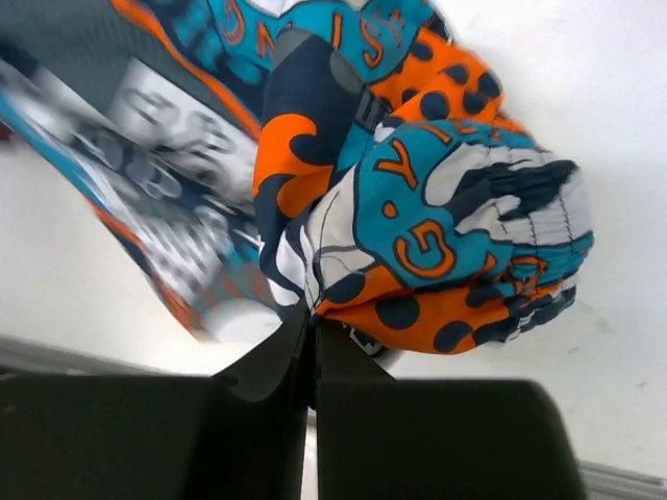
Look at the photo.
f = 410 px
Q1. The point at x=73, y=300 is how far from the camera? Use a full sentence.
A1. The point at x=73, y=300 sits 16.5 in from the camera.

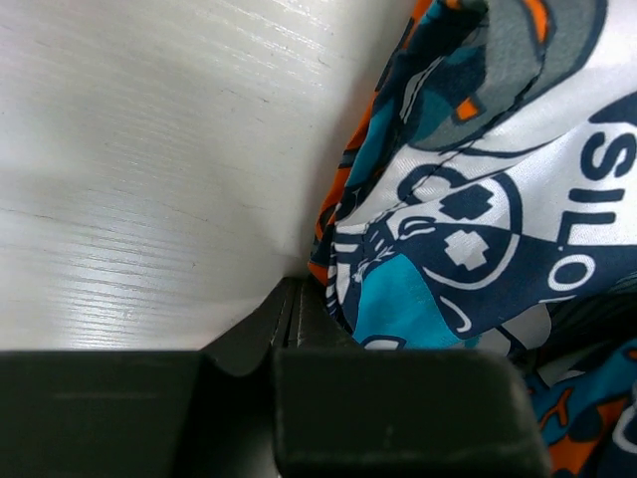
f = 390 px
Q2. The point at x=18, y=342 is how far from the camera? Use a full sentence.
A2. The point at x=18, y=342 sits 5.6 in from the camera.

